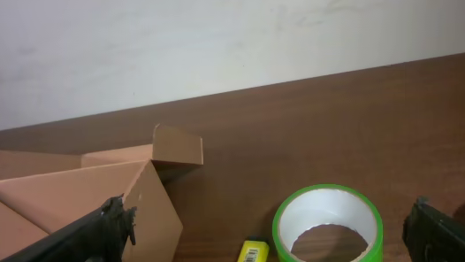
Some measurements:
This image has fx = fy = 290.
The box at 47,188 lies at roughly 30 cm from the camera.
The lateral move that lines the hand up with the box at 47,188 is 23 cm to the left.
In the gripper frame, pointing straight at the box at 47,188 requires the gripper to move down.
